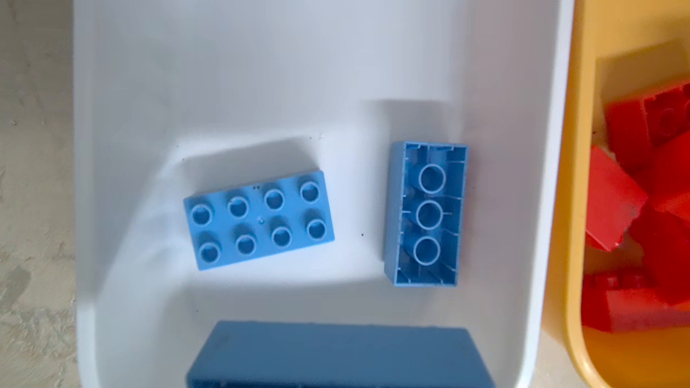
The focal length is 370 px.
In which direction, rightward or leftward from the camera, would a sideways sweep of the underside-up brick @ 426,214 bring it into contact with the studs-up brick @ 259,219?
Leftward.

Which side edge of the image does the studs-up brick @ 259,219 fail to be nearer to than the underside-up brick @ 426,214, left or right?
Right.

